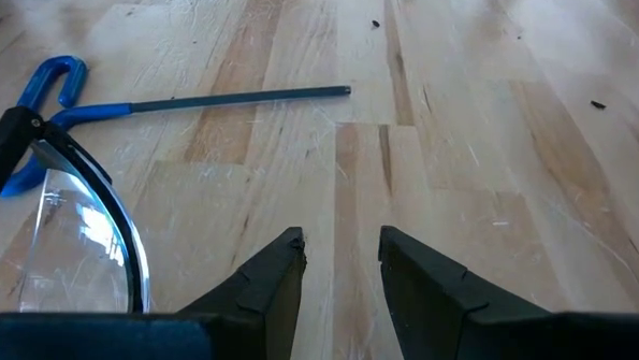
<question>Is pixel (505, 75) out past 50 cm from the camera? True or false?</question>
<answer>False.</answer>
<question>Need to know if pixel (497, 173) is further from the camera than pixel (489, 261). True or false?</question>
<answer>True.</answer>
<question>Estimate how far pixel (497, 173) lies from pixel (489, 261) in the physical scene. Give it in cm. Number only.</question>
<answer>5.0</answer>
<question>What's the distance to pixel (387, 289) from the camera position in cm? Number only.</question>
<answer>9.7</answer>
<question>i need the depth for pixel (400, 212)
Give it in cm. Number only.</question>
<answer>14.9</answer>
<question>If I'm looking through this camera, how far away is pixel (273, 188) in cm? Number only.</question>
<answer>15.5</answer>
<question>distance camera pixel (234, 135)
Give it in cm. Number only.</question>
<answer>17.6</answer>
